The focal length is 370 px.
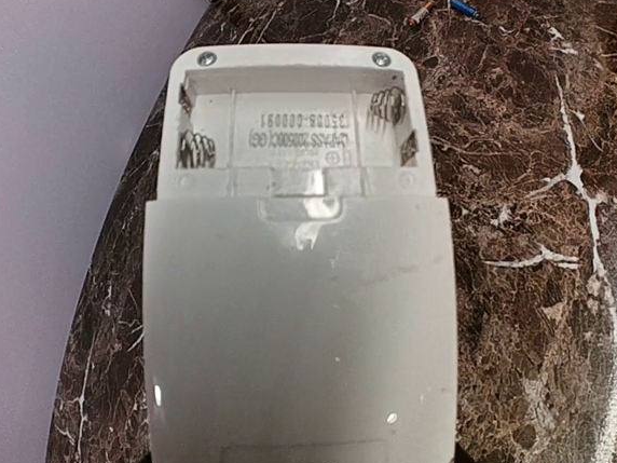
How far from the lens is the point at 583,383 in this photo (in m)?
0.180

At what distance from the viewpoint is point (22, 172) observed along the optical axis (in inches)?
16.71

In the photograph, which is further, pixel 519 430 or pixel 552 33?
pixel 552 33

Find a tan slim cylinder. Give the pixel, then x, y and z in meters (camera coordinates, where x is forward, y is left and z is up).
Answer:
(422, 13), at (0.353, -0.130, 0.244)

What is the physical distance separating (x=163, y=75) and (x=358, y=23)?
15.93 inches

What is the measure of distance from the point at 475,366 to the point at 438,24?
33.8cm

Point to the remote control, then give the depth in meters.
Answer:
(300, 293), 0.058 meters

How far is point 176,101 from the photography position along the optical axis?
0.066 meters

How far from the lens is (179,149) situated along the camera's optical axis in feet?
0.213

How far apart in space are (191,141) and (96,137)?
57.6cm

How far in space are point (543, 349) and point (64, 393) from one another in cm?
58.8

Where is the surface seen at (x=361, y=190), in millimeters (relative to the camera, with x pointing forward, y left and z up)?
(62, -9, 7)

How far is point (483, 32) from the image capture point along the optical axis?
309mm

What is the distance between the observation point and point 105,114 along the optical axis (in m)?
0.533

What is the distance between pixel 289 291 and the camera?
0.058m

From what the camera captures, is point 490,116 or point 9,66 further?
point 9,66

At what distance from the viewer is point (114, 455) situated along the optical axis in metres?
0.342

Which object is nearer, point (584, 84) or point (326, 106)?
point (326, 106)

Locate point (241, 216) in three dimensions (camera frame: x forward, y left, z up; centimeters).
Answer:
(6.0, 1.1, 0.2)
